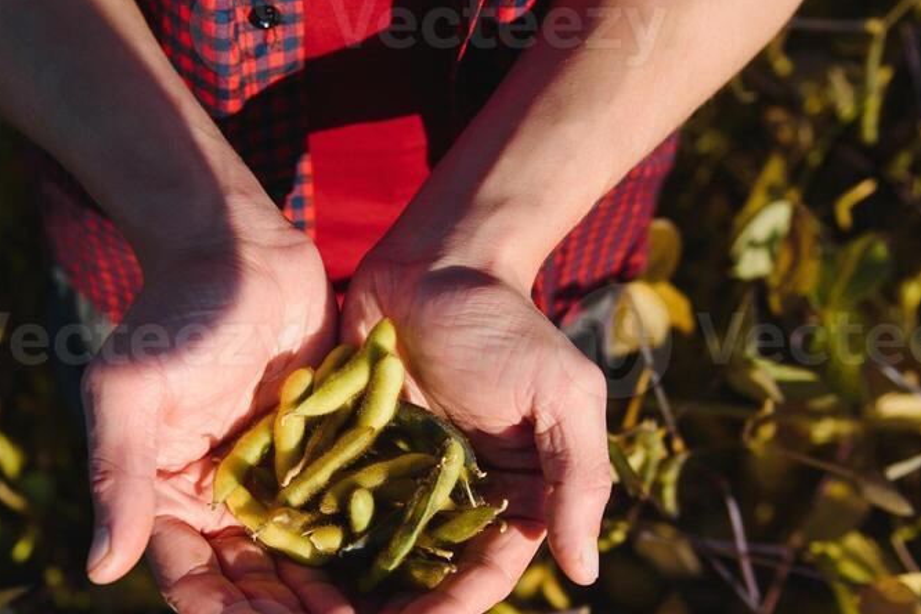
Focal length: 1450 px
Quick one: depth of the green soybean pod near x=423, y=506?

roughly 49.1 centimeters

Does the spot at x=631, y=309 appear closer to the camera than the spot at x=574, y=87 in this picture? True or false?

false

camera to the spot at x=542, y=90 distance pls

roughly 50.3 centimeters

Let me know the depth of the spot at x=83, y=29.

roughly 49.9 centimeters

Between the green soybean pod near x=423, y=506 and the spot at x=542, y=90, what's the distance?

roughly 15.0 centimeters

